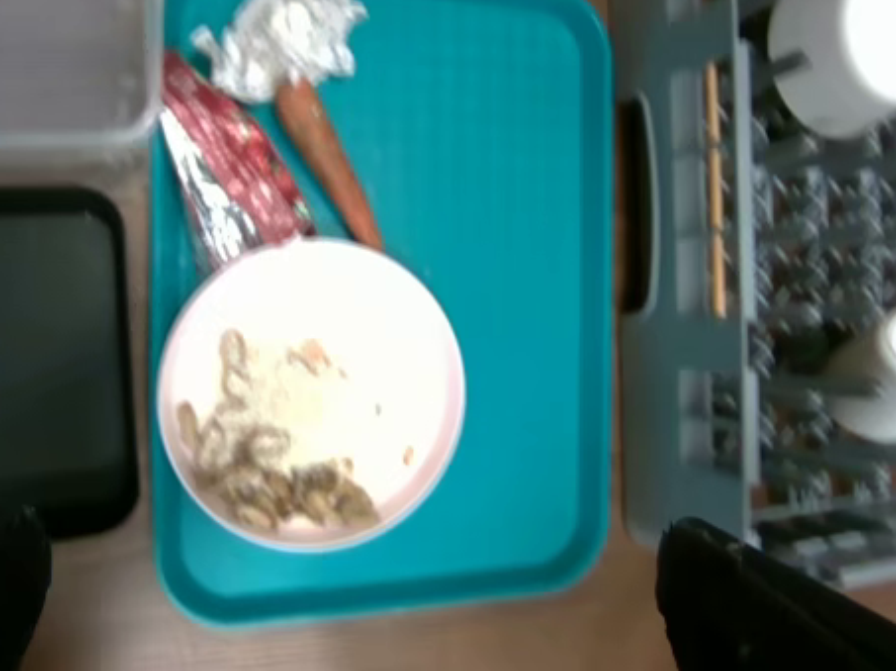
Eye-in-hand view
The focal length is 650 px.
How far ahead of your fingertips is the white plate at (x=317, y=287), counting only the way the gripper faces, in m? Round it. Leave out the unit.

0.29

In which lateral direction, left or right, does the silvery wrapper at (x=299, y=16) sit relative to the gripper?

left

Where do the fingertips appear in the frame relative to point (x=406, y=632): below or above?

Above

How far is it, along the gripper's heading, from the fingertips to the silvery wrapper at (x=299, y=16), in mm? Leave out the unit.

335

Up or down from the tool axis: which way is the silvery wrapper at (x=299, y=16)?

up

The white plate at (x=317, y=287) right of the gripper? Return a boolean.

False

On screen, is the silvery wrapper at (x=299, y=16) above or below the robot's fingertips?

Above

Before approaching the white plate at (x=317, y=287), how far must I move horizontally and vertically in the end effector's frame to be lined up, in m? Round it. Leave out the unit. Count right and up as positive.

[-0.02, -0.09]

